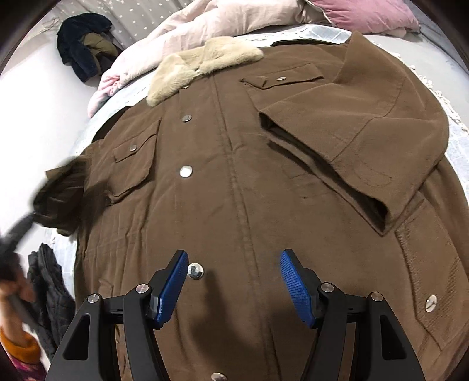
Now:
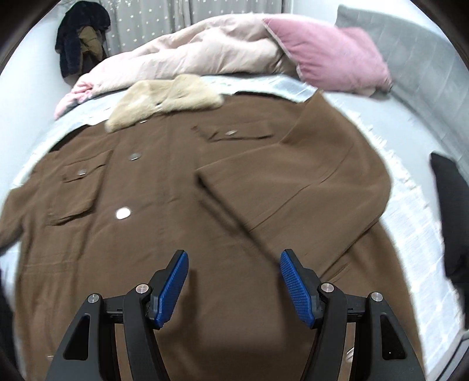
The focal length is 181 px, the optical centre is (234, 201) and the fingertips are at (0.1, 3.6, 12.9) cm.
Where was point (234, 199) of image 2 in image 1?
[304, 135]
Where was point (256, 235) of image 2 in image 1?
[335, 169]
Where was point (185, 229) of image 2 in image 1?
[259, 172]
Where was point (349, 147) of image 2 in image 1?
[402, 82]
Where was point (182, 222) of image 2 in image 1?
[255, 166]
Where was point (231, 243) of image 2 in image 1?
[310, 181]
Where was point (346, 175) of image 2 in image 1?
[406, 109]
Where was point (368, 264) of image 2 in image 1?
[439, 203]
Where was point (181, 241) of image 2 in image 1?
[257, 185]
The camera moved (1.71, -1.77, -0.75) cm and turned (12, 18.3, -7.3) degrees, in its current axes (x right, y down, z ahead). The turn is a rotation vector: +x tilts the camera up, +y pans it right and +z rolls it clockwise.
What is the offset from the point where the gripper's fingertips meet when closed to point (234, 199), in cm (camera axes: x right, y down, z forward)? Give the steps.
Same point in image 1: (304, 135)
Lens distortion: too large to triangulate
Depth by eye: about 15.8 cm
Right of the camera = (x - centre x) * depth / focal length = (234 - 234) * 15.8 / 181 = 0.0 cm
Down from the camera = (y - centre y) * depth / focal length = (199 - 201) * 15.8 / 181 = -0.2 cm
From the fingertips = (right, down, depth) - fingertips = (0.0, -0.2, 15.8) - (0.1, 3.6, 12.9) = (-0.1, -3.8, 2.9) cm
Would the fingertips close on that exact spot? no
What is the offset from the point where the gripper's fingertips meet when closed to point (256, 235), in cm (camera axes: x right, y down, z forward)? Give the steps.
Same point in image 1: (335, 169)
Lens distortion: too large to triangulate
Depth by eye: about 14.1 cm
Right of the camera = (x - centre x) * depth / focal length = (256 - 234) * 14.1 / 181 = 1.7 cm
Down from the camera = (y - centre y) * depth / focal length = (235 - 201) * 14.1 / 181 = 2.6 cm
From the fingertips = (right, down, depth) - fingertips = (1.7, 2.6, 14.1) - (0.1, 3.6, 12.9) = (1.6, -1.0, 1.2) cm
Would the fingertips close on that exact spot? maybe
